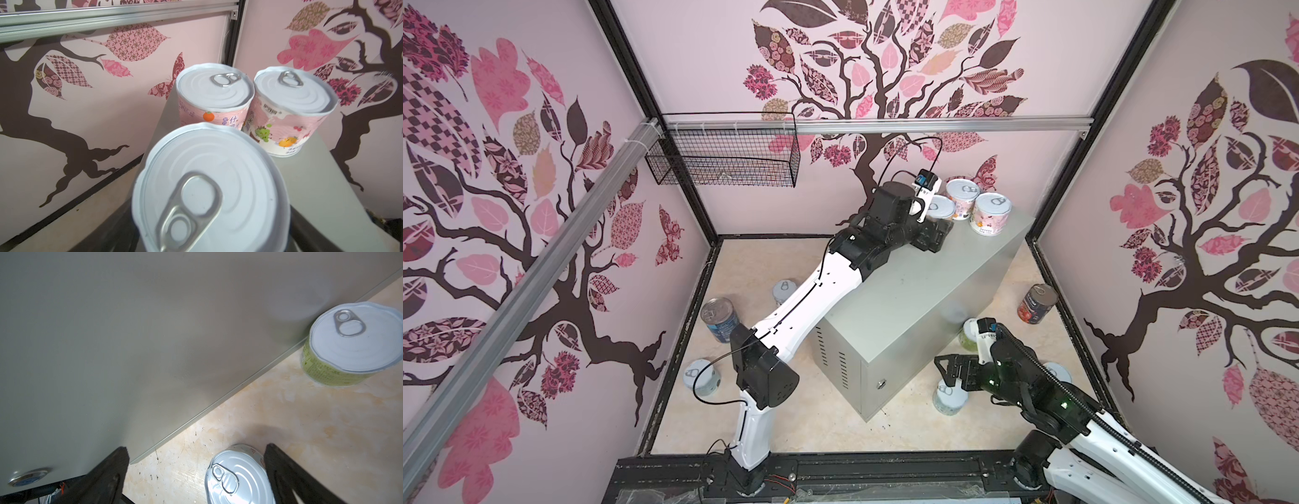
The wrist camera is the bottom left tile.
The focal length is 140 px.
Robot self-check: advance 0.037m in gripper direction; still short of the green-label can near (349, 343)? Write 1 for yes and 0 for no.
1
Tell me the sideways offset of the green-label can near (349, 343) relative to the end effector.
Roughly 16.0cm to the right.
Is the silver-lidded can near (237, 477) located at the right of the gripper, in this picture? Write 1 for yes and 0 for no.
1
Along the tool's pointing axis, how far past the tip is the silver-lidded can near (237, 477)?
2.8cm more.
